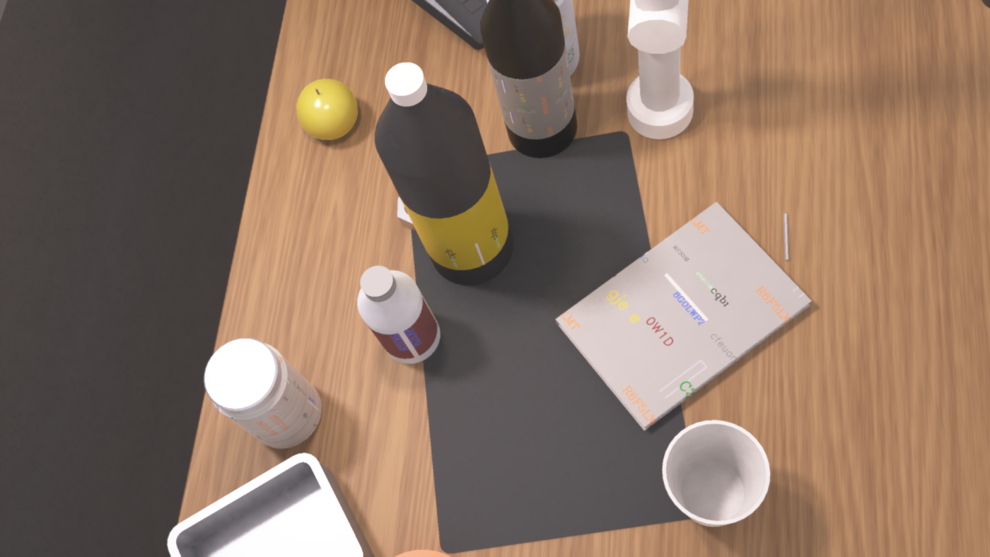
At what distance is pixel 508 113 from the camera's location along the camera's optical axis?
3.541 ft

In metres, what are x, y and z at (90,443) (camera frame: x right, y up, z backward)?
(-0.455, -0.186, -1.199)

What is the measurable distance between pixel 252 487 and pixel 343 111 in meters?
0.41

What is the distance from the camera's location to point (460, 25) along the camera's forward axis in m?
1.19

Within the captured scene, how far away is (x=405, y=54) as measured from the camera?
1.22 metres

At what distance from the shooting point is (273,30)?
5.533ft

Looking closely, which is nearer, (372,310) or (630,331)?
(372,310)

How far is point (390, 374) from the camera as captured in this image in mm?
1070

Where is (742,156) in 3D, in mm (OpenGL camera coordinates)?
(257, 127, -1107)

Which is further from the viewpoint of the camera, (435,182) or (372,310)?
(372,310)

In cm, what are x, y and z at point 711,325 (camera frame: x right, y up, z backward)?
(20.8, -4.5, -102.6)

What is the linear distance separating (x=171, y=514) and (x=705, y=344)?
0.77 metres

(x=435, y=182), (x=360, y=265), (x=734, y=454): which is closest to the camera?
(x=435, y=182)

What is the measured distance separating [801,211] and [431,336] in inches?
15.41

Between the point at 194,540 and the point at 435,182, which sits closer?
the point at 435,182

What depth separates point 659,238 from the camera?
1.08 meters

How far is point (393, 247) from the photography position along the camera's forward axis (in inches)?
44.33

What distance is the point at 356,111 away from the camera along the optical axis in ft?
3.82

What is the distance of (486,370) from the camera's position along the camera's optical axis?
105.5 cm

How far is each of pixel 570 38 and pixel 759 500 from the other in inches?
20.23

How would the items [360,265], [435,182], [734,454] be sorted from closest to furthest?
1. [435,182]
2. [734,454]
3. [360,265]

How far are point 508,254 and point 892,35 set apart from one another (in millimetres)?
474

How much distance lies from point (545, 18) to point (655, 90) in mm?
165
